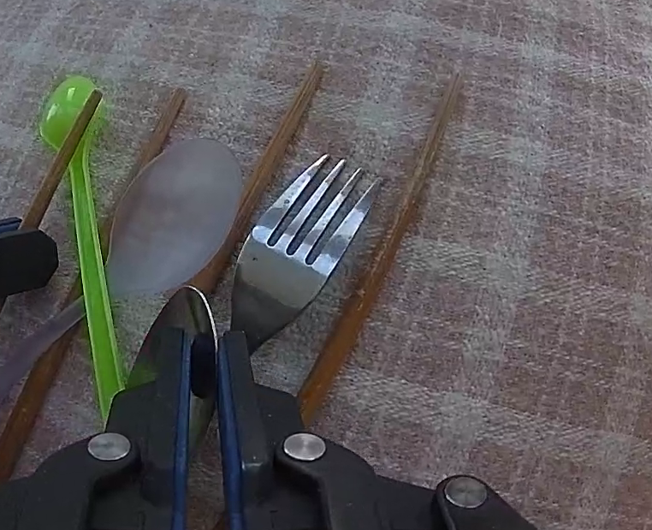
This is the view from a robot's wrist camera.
What is the distance between the camera and the metal spoon at (184, 316) (millimeters)? A rough figure will do. Answer in JSON. -> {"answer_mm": 124}
Range to the fork at (299, 244) (millimeters)? A rough figure will do. Answer in JSON. -> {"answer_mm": 140}
Can you tell how far the point at (390, 222) is from the camera (millimeters)? A rough figure will do. Answer in JSON. -> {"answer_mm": 151}
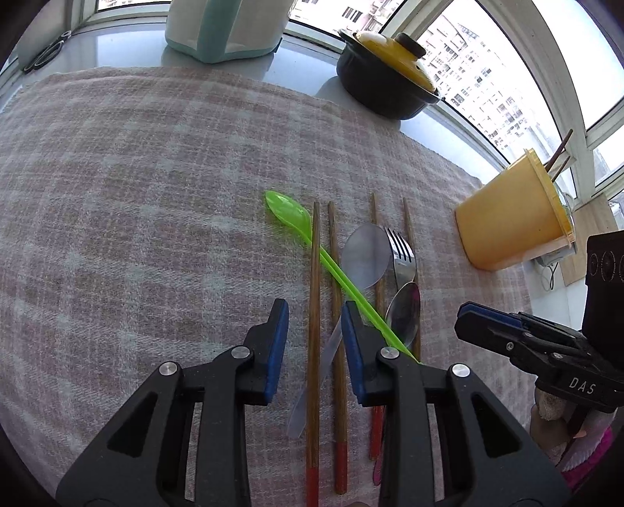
What is the distance between the camera and the point at (419, 327) (millimeters)? A rough figure will do. Answer in JSON. -> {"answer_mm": 178}
Range to the point at (125, 272) (millimeters)? A rough figure will do. Answer in JSON. -> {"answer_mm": 107}
Can you tell how far the checked cloth at (136, 203) is from the camera (millimeters)? A rough figure will do. Answer in JSON. -> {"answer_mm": 123}
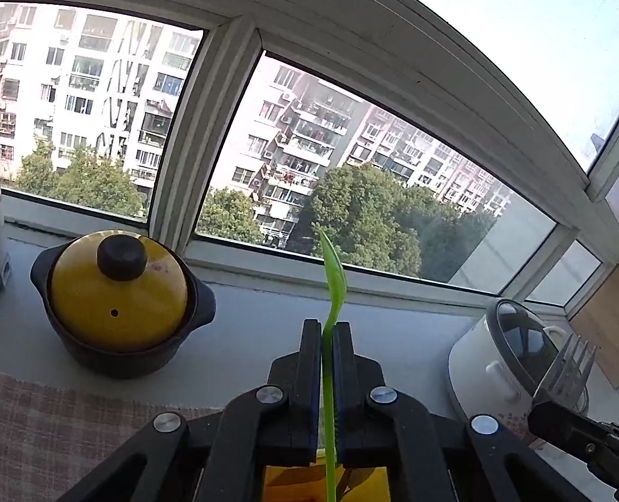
What is the distance between the camera and the point at (588, 207) (millimeters)? A rough figure will do. Answer in JSON. -> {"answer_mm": 610}
Range to the point at (458, 120) (millimeters)? A rough figure will do. Answer in JSON. -> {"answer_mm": 385}
Can you tell how far the point at (432, 393) is from the camera (millimeters)? A rough figure will do. Answer in JSON. -> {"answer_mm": 471}
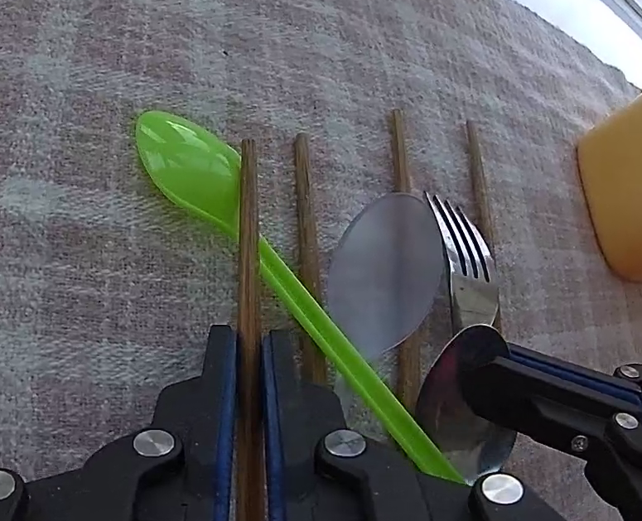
What is the distance between the camera and the chopsticks at (249, 271) (millimeters)? A rough figure will do. Answer in JSON. -> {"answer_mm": 129}
Range to the point at (8, 369) (millimeters)? A rough figure will do. Answer in JSON. -> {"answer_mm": 98}
Can you tell how far the green spoon at (184, 163) is from the camera (millimeters)? A rough figure will do. Answer in JSON. -> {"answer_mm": 131}
